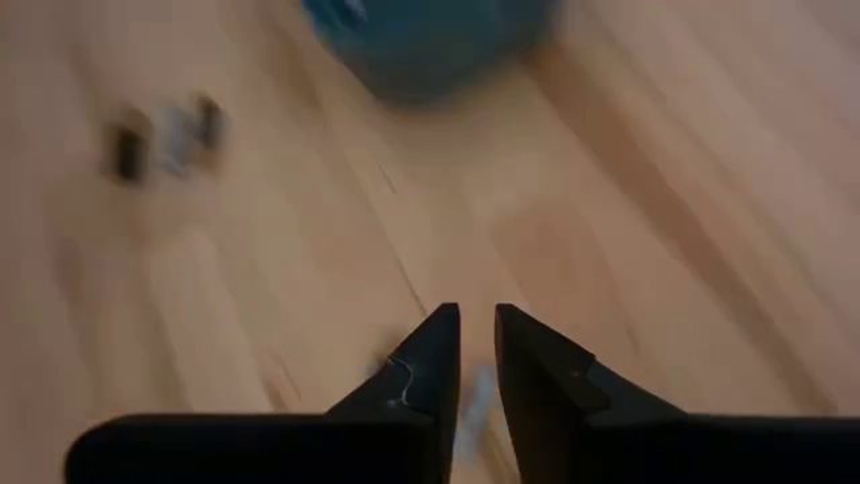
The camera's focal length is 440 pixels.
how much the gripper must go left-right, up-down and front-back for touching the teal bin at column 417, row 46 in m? 0.019 meters to the left / 0.070 meters up / 0.116 meters forward
